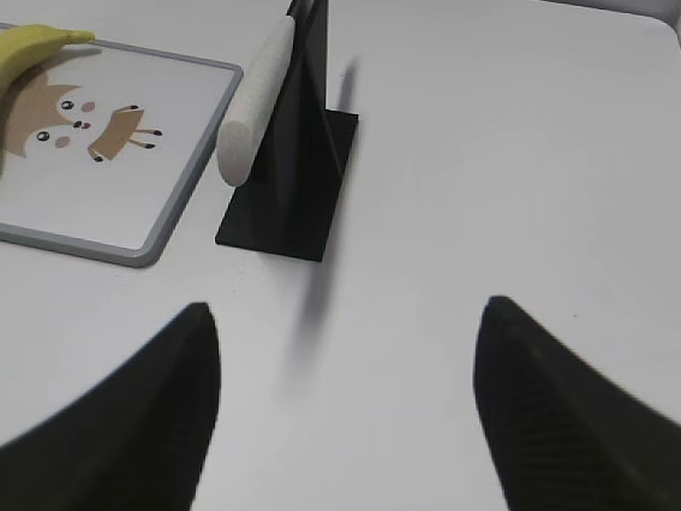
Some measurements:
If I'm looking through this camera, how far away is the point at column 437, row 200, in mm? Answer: 456 mm.
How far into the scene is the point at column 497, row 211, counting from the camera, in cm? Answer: 45.2 cm.
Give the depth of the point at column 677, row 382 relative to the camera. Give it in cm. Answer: 37.7 cm.
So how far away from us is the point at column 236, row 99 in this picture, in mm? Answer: 295 mm.
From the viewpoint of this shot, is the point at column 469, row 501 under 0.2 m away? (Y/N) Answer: N.
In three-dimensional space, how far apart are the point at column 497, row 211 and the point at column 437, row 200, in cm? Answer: 4.7 cm.
